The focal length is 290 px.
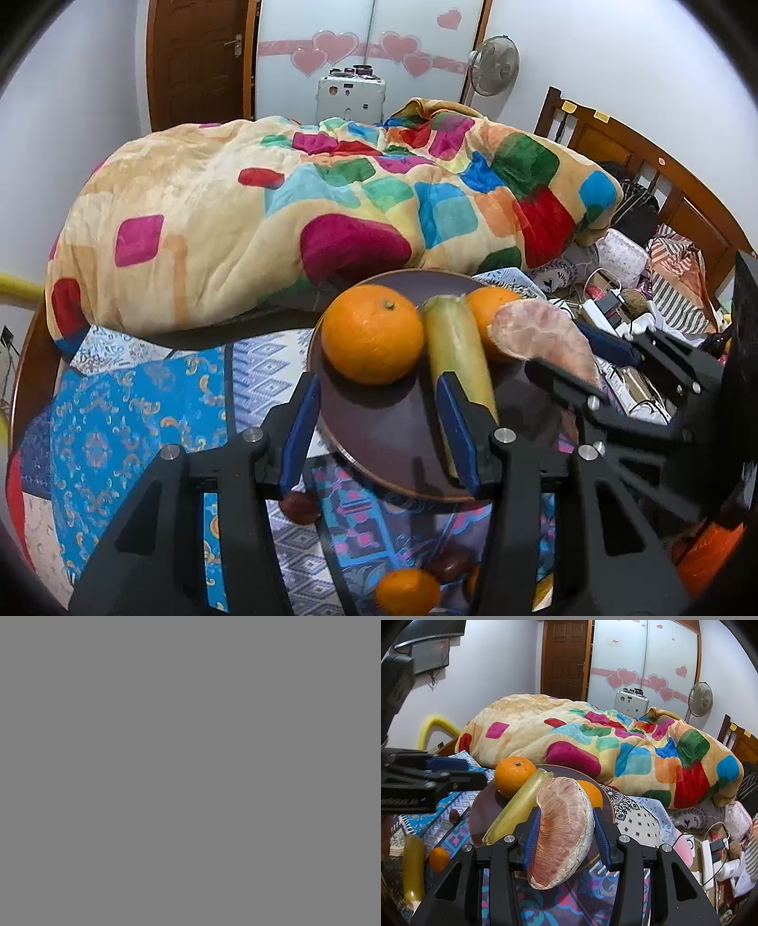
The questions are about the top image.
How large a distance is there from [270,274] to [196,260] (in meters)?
0.11

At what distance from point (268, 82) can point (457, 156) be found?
1.44 meters

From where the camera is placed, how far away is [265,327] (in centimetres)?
37.9

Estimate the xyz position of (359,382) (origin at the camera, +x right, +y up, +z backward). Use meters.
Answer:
(-0.014, -0.052, -0.192)

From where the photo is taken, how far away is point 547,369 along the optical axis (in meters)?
0.14

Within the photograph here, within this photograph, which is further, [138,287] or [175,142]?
[175,142]

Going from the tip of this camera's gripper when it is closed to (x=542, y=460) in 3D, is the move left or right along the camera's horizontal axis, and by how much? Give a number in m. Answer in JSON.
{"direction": "right", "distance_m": 0.047}

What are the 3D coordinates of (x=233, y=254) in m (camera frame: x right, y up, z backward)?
(-0.192, 0.067, -0.344)

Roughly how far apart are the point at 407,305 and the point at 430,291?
77 millimetres

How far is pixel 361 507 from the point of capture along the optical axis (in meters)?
0.14

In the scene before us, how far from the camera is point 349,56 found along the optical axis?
50.88 inches

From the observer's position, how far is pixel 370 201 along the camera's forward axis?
17.42 inches

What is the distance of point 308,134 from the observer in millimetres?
717

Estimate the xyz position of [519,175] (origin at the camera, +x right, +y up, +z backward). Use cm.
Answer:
(31.1, 29.1, -55.0)

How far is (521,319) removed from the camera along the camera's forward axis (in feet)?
0.52

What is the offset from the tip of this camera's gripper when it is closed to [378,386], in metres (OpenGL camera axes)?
(-0.001, -0.021, -0.063)

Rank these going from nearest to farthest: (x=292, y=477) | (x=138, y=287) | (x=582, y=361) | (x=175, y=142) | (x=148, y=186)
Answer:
1. (x=292, y=477)
2. (x=582, y=361)
3. (x=138, y=287)
4. (x=148, y=186)
5. (x=175, y=142)

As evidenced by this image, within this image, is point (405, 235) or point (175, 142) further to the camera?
point (175, 142)

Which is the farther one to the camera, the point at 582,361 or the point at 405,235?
the point at 405,235

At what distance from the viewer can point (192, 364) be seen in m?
0.19

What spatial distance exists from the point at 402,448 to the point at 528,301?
11.9cm

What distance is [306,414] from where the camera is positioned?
9.4 centimetres

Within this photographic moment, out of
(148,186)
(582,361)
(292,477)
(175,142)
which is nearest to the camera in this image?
(292,477)

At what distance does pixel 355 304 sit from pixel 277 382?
82 millimetres

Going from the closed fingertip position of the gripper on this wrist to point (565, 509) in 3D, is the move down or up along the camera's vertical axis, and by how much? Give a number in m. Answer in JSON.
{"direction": "down", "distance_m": 0.022}

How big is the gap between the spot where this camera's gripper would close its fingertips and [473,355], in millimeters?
65

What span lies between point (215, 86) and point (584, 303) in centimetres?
257.4
